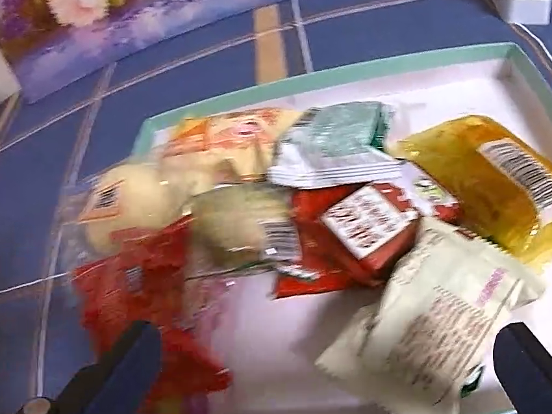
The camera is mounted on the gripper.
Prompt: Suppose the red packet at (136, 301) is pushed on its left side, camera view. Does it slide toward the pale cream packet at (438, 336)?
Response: yes

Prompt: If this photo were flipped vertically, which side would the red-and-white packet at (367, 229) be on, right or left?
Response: right

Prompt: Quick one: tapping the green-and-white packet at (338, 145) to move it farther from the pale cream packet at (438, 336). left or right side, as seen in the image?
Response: right

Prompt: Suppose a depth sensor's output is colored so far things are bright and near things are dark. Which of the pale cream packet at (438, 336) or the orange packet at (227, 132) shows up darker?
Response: the pale cream packet

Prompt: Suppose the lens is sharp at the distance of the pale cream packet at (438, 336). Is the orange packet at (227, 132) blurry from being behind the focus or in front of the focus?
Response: behind the focus

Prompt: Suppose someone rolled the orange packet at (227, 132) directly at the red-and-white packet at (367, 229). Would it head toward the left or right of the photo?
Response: right

